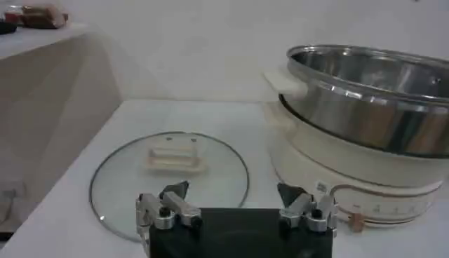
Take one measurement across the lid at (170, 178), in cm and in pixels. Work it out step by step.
True size ≈ 28.8 cm
Endpoints: (91, 205), (239, 155)
Size in the image = √((239 − 91)² + (205 − 155)²) = 156 px
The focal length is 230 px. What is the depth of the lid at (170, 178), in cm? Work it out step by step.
Distance = focal length × true size / size in the image = 230 × 28.8 / 156 = 42.5 cm
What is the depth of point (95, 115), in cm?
76.8
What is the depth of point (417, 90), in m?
0.434
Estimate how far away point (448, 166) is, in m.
0.291
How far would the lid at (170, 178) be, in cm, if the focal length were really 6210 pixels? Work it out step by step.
Distance = focal length × true size / size in the image = 6210 × 28.8 / 156 = 1146.5 cm
